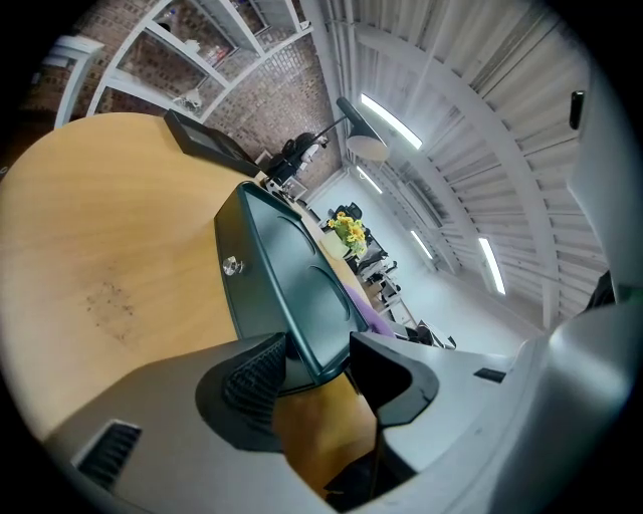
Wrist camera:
Is distance camera to the surface at [428, 328] smaller than 4.3 inches?
Answer: No
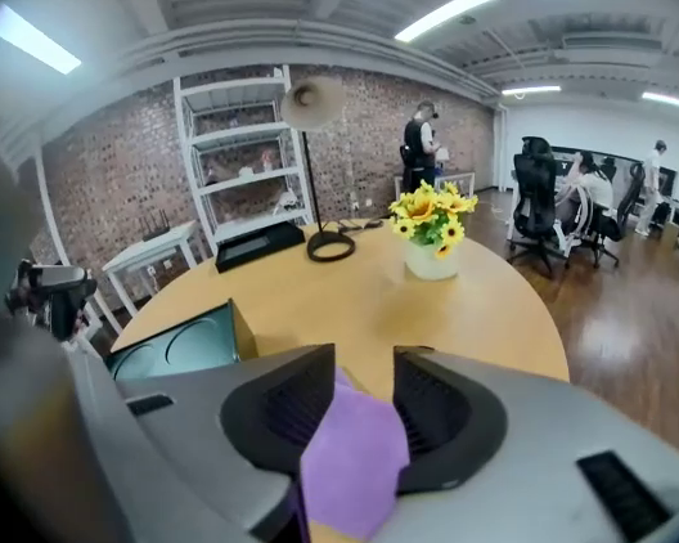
Is distance camera to the surface at [425, 164] smaller than 100 inches?
Answer: Yes
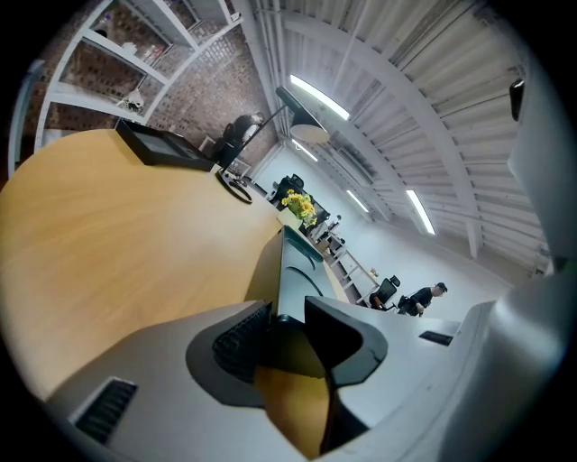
Is distance camera to the surface at [361, 150] smaller than 60 inches?
Answer: No
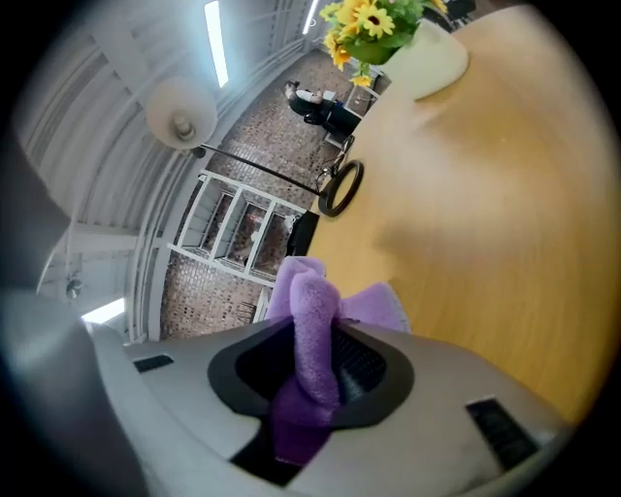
Is distance camera to the surface at [296, 122] smaller than 50 inches?
Answer: No
